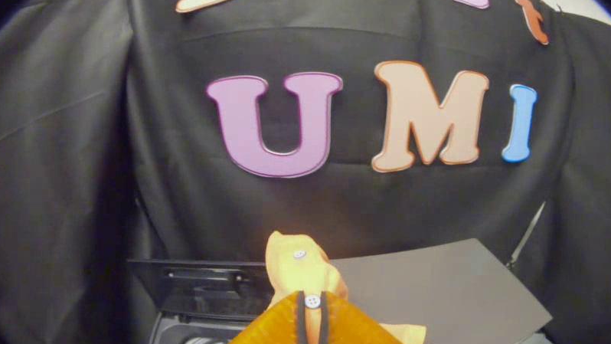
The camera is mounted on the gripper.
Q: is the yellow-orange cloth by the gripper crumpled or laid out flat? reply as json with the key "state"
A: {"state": "crumpled"}
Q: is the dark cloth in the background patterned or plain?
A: it's plain black with some creases and folds in it.
Q: The point at (391, 42) vs the point at (489, 278), which is nearer the lens?
A: point at (489, 278)
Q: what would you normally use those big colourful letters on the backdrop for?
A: decorating or spelling out words
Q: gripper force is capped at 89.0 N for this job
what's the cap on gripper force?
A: 89.0 N
Q: Is the point at (451, 103) nearer to the camera than the spot @ (450, 290), or the other way round?
A: spot @ (450, 290)
